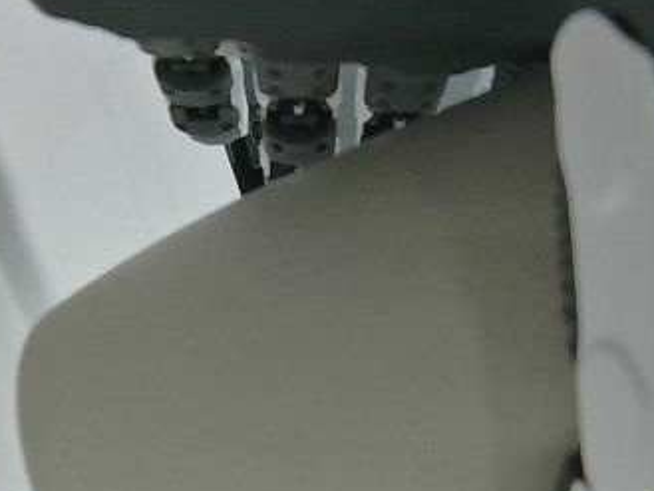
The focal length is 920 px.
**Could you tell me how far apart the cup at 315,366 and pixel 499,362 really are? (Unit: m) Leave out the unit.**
0.02

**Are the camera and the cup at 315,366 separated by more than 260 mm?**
no

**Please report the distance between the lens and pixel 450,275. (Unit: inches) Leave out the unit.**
4

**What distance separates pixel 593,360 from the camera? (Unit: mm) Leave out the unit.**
86

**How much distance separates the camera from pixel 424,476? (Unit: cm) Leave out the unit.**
11

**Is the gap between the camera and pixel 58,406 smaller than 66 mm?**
no

